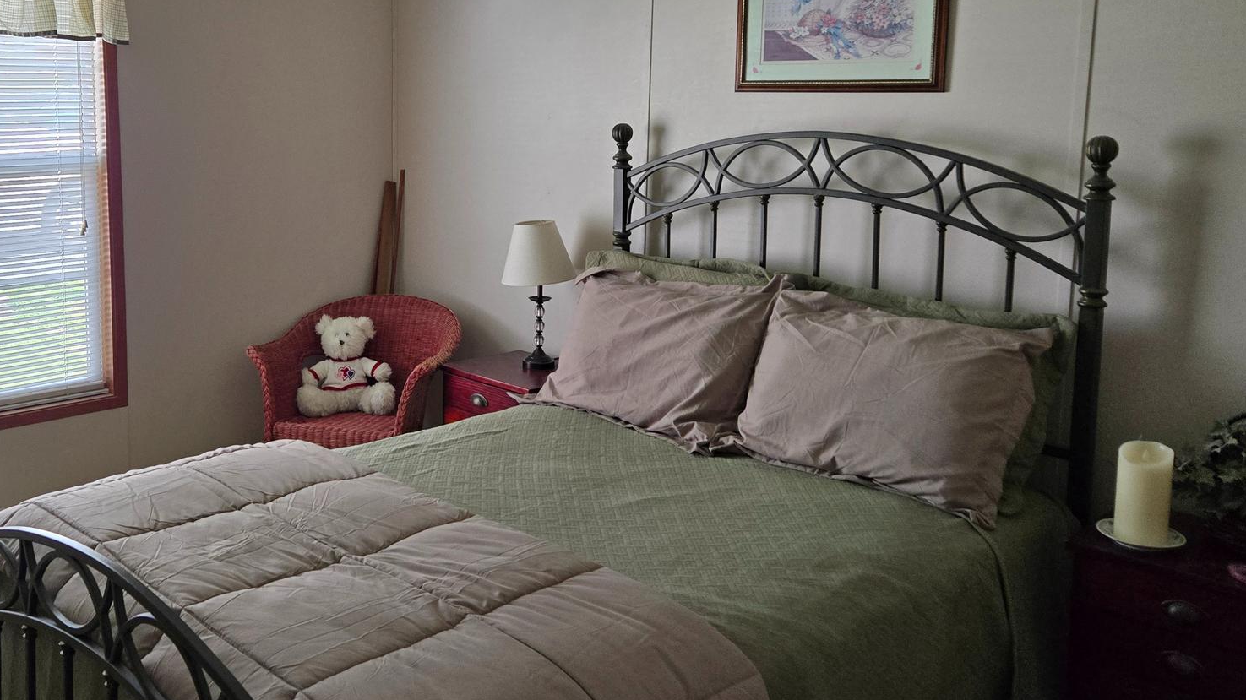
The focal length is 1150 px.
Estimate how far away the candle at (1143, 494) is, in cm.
226.8
